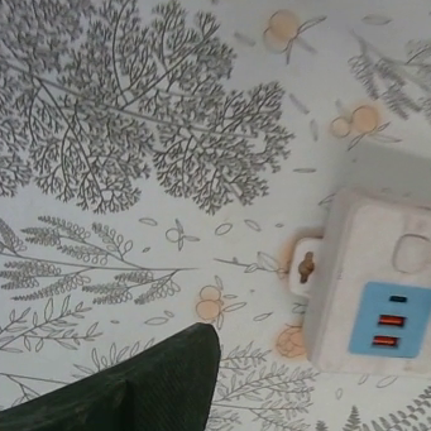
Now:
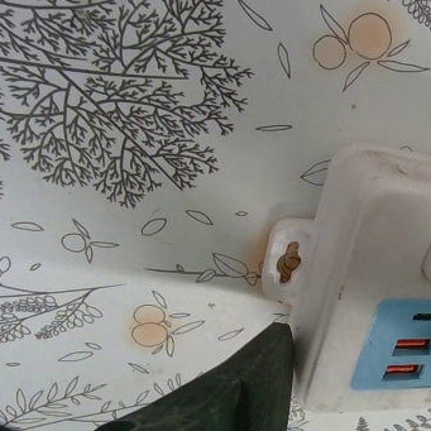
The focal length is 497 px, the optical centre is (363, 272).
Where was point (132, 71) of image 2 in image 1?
[227, 131]
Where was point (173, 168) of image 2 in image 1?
[241, 191]
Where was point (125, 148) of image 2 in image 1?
[215, 176]
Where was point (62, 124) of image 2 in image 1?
[182, 159]
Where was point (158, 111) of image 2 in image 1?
[237, 155]
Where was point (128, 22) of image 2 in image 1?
[229, 104]
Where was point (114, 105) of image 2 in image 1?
[213, 150]
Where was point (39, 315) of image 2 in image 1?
[140, 285]
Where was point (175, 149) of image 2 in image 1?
[244, 179]
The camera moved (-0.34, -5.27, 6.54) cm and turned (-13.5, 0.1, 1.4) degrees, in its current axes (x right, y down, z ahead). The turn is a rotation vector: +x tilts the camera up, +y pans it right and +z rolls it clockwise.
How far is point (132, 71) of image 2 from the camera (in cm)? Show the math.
Match in image 1: (227, 131)
Lens distortion: small
With the camera's turn undone = (227, 131) rotated by (13.5, -0.1, -1.4) degrees = (207, -4)
Parallax in x = 207 − 132 = 75 px
Pixels from centre = 207 − 363 = -156 px
Depth = (focal length × move right − pixels from centre × move ahead) ÷ parallax = (497 × (-0.34) − (-156) × 6.54) ÷ 75 = (-168.98 − (-1020.24)) ÷ 75 = 851.26 ÷ 75 = 11.4 cm
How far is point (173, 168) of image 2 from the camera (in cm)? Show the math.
Match in image 1: (241, 191)
Lens distortion: small
With the camera's turn undone = (241, 191) rotated by (13.5, -0.1, -1.4) degrees = (228, 67)
Parallax in y = 67 − 168 = -101 px
Pixels from centre = 67 − 272 = -205 px
Depth = (focal length × move down − pixels from centre × move ahead) ÷ parallax = (497 × (-5.27) − (-205) × 6.54) ÷ (-101) = (-2619.19 − (-1340.7)) ÷ (-101) = -1278.49 ÷ (-101) = 12.7 cm
